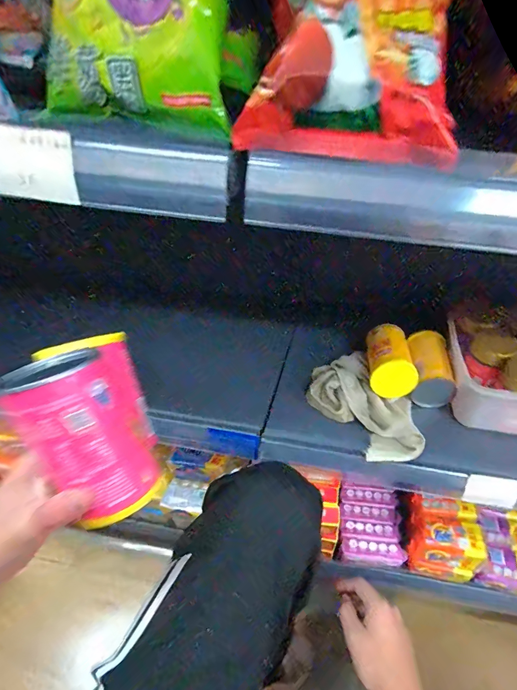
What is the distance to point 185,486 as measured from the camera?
0.691 metres

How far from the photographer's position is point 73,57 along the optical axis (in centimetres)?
30.4

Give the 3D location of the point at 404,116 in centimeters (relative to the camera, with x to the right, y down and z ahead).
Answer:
(9.7, -14.1, 24.0)

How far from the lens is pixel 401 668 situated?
0.299 m

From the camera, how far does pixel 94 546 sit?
2.831ft

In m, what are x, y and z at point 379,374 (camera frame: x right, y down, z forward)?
(0.184, 0.050, 0.504)

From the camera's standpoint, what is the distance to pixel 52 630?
733 mm

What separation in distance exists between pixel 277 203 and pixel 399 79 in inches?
4.17

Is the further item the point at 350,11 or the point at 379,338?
the point at 379,338

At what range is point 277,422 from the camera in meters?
0.534

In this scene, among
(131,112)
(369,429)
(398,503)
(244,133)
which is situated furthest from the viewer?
(398,503)

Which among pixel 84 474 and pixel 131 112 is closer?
pixel 84 474

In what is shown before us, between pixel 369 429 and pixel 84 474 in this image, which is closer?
pixel 84 474

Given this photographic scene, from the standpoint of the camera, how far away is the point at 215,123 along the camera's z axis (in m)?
0.286

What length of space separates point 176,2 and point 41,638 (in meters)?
1.023

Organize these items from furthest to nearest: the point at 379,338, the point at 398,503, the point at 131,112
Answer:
the point at 398,503 > the point at 379,338 > the point at 131,112

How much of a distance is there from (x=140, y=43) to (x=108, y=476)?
0.296 m

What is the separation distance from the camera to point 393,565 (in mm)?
605

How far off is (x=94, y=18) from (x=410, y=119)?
227 mm

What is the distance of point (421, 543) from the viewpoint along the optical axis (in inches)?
22.68

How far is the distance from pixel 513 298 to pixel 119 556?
1005mm

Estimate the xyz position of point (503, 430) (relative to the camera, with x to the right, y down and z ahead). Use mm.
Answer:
(373, 132, 478)

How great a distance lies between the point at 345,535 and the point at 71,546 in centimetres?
65.6
